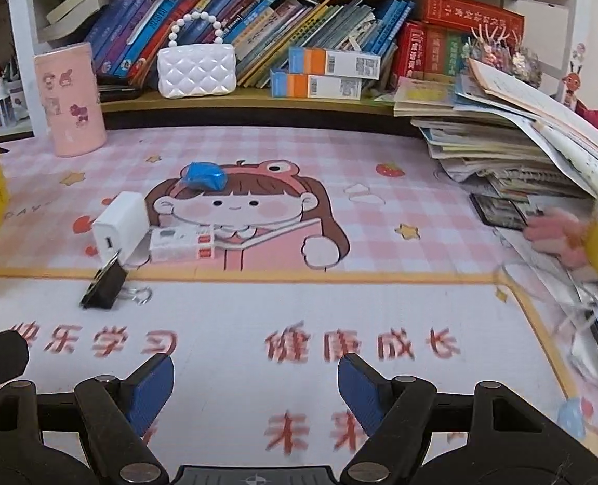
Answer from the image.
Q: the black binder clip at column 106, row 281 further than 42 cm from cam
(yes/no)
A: No.
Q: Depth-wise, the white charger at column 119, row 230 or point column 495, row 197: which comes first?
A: white charger at column 119, row 230
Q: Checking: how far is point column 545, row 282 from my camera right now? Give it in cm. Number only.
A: 32.0
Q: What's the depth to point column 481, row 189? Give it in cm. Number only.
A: 46.6
